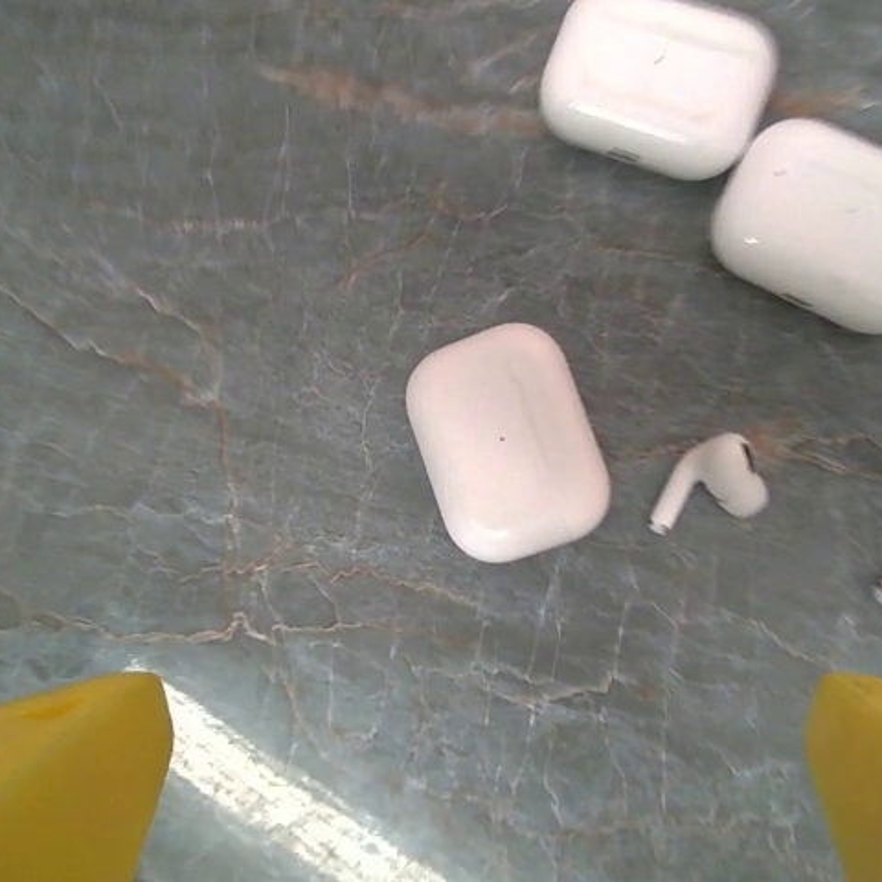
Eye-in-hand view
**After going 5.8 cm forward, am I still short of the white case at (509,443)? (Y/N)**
Y

